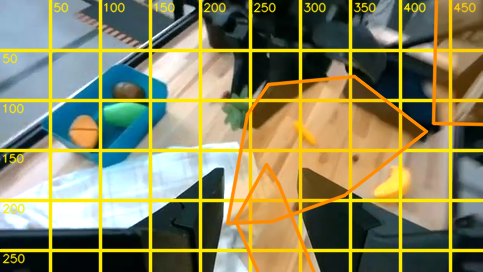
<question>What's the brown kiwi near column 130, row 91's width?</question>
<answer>38 millimeters</answer>
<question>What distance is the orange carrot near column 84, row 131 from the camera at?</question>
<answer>423 millimeters</answer>
